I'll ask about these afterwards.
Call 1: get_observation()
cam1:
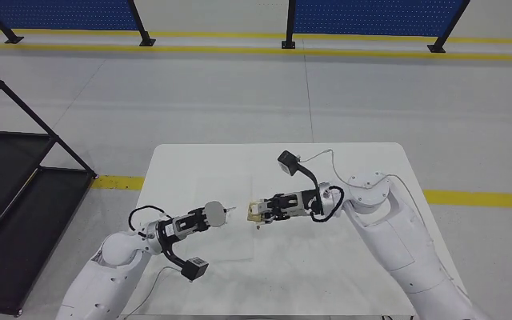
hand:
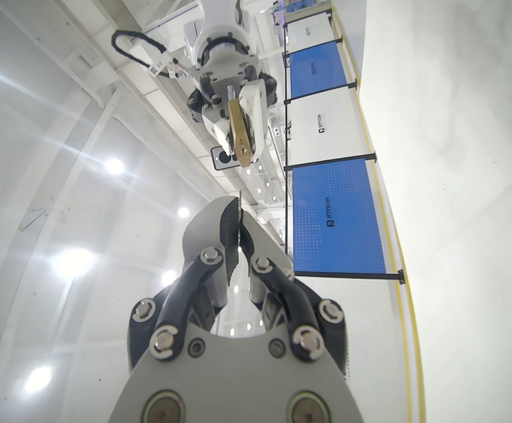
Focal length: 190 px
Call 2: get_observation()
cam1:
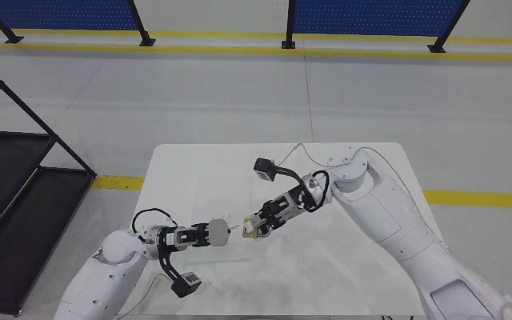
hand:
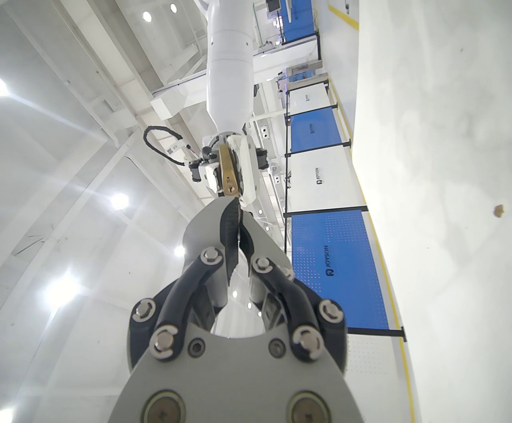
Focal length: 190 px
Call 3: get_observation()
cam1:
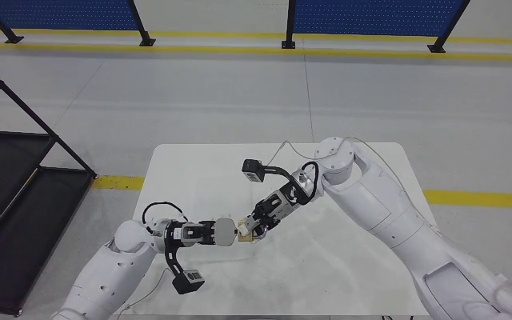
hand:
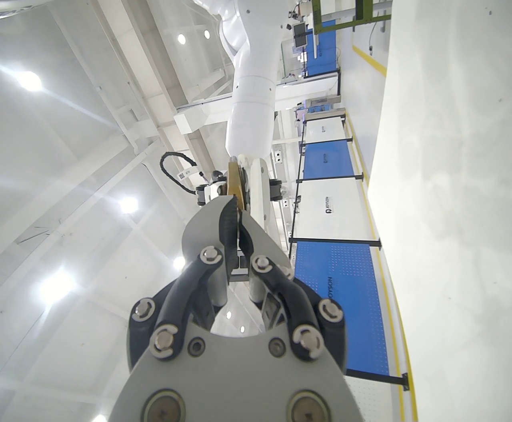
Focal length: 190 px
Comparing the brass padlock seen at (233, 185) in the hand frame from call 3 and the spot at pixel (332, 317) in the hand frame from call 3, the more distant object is the brass padlock seen at (233, 185) in the hand frame from call 3.
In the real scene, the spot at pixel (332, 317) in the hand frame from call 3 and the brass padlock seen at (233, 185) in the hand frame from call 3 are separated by 0.09 m, point to point.
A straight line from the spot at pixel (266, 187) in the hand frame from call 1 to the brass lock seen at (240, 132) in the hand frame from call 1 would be 6.98 m long.
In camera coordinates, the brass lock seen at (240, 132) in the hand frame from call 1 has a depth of 0.14 m.
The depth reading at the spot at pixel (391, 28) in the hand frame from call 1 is 0.34 m.
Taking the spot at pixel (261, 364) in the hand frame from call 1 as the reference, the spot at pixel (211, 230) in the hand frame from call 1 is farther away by 0.05 m.
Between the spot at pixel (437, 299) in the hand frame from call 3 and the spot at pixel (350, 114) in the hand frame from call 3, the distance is 5.02 m.
